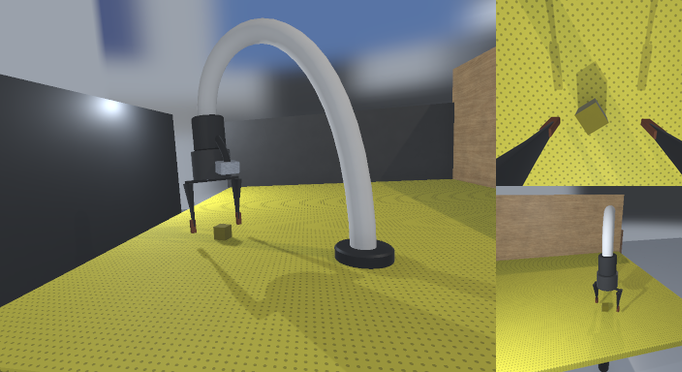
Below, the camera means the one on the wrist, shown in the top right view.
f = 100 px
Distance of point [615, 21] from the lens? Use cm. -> 12.9
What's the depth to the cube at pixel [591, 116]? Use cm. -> 11.6
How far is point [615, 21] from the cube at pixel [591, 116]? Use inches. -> 4.8
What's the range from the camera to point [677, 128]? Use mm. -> 143
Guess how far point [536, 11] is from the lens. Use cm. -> 13.1
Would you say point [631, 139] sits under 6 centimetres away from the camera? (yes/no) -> no
